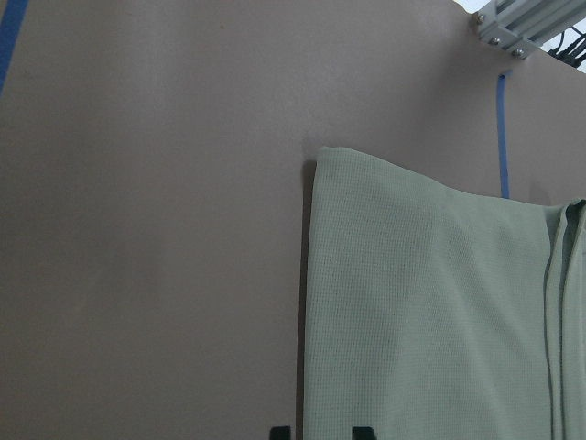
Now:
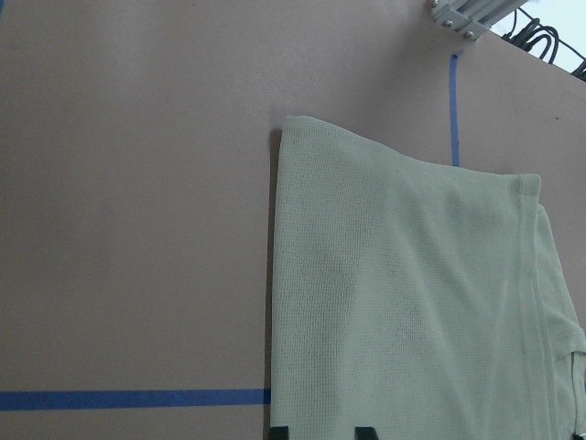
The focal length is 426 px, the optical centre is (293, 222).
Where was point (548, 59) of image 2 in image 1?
out of view
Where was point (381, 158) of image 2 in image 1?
[425, 191]
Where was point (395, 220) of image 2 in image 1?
[440, 261]
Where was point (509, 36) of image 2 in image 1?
[556, 51]
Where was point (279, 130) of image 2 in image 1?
[313, 162]
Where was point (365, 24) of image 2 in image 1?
[406, 44]
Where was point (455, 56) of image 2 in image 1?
[503, 76]
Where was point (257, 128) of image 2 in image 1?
[290, 161]
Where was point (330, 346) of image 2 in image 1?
[371, 408]
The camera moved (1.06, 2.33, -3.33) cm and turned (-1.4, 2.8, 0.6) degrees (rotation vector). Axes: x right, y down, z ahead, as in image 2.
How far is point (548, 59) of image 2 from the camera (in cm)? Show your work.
In image 1: out of view, so can't triangulate
Depth by eye ≈ 61.7 cm
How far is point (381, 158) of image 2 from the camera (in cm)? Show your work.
In image 1: (425, 191)
Lens distortion: small
Without the rotation = (425, 191) rotated by (1.4, -2.8, -0.6) degrees = (402, 180)
Shift in y = 180 - 158 = 22 px
Pixels from centre = 180 - 222 = -42 px
Depth = (focal length · move down - pixels from centre · move ahead) / shift = (426 · 2.33 - (-42) · (-3.33)) / 22 = (992.58 - 139.86) / 22 = 852.72 / 22 = 38.8 cm
